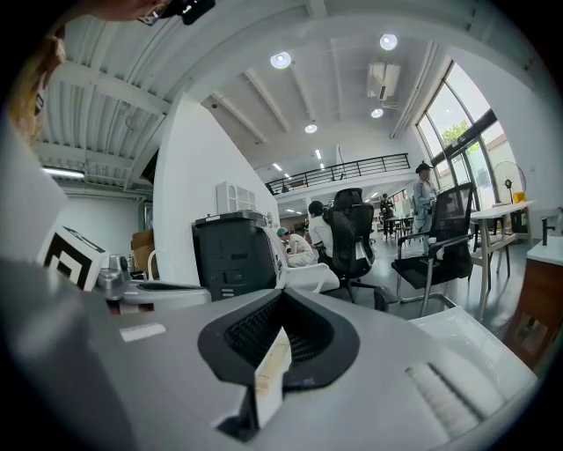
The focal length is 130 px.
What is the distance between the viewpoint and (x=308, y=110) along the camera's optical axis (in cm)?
444.3

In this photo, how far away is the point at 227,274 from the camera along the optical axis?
0.902 metres

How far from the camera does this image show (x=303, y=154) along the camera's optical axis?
5.945 metres

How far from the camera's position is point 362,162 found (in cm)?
487.0

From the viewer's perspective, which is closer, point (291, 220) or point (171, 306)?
point (171, 306)

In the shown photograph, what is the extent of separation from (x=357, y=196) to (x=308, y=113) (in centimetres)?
572.0

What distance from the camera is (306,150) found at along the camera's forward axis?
5728mm

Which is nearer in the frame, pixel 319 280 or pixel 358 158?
pixel 319 280

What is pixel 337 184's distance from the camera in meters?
5.219

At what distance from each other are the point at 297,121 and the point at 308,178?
279.2 cm

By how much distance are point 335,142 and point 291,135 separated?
2.145 metres

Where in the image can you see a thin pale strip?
(271, 370)

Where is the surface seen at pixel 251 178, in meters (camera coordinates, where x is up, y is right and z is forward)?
(1.238, -0.873, 3.487)

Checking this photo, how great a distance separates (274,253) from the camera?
4.339 feet

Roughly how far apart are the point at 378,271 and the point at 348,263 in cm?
125.2

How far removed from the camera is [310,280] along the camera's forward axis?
2.912 ft

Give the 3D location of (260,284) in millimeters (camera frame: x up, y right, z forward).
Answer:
(-454, -163, 919)
